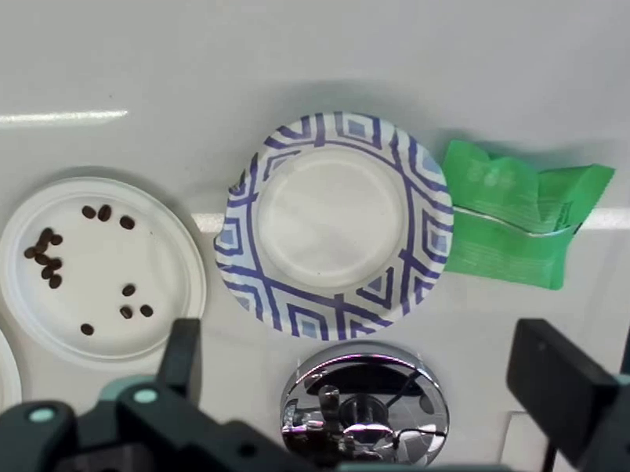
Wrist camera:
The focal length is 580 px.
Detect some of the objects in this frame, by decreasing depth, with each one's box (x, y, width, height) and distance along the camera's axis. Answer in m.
shiny chrome metal object: [281, 342, 168, 125], 0.426 m
white round plate: [215, 112, 238, 228], 0.385 m
green snack packet: [443, 141, 171, 149], 0.357 m

